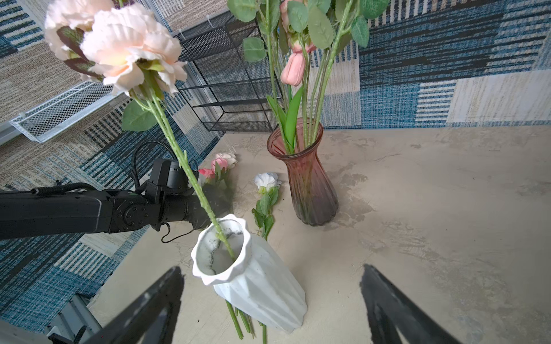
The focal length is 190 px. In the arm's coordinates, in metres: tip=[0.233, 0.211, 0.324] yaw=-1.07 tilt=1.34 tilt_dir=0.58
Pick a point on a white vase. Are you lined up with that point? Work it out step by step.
White vase: pixel (253, 277)
Going straight down, the gripper lands: below the picture
Error right in the picture ≈ -0.058 m
Error up in the picture ≈ 0.049 m
Picture right, in the arm's axes = (cos(yaw), sin(yaw)) = (cos(-1.07), sin(-1.07)) = (0.480, -0.877)
Picture up, in the arm's axes = (-sin(yaw), cos(yaw)) = (0.877, 0.480)
Move = error right × picture right + error up × picture up = -0.058 × (0.480, -0.877) + 0.049 × (0.877, 0.480) = (0.015, 0.074) m
Target = tip + move = (0.233, 0.211) + (0.015, 0.074) = (0.248, 0.285) m
Distance to move = √(0.015² + 0.074²) = 0.076 m
Lined up (within 0.02 m)? 0.076 ≥ 0.02, so no
